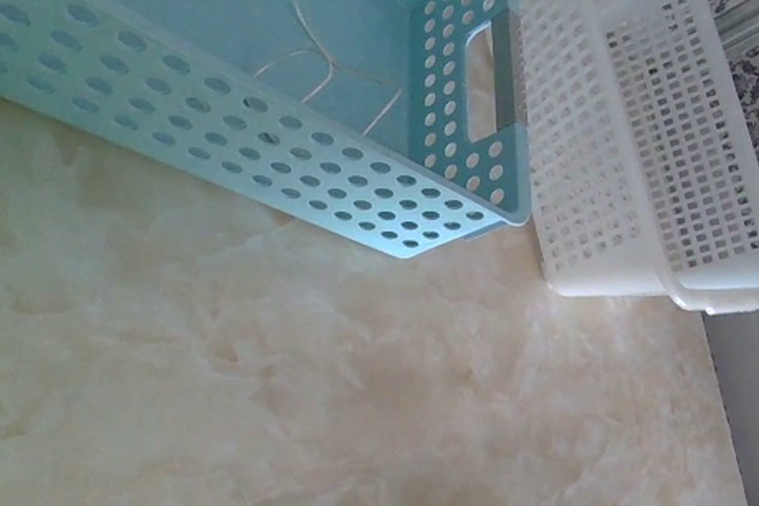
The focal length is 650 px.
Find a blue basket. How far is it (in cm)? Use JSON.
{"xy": [133, 37], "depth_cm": 20.6}
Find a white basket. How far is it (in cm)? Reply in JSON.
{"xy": [650, 224], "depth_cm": 38.2}
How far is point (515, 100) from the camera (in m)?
0.348
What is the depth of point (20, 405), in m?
0.223
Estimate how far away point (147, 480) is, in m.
0.246
